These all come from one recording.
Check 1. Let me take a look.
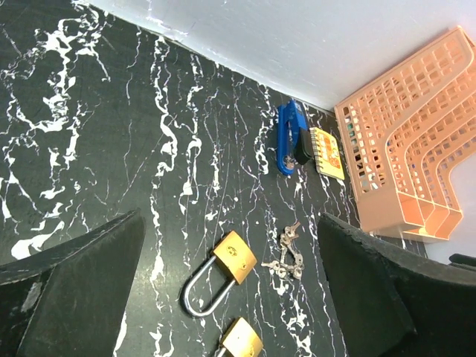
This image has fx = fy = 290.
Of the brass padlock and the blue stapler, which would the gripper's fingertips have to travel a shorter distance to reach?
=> The brass padlock.
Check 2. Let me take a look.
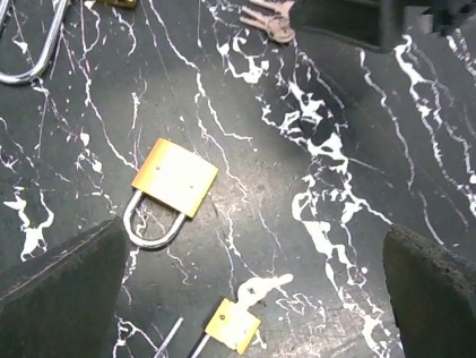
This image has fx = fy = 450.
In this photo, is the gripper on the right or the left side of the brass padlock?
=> Right.
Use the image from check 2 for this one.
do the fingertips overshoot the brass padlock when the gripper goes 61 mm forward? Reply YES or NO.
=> NO.
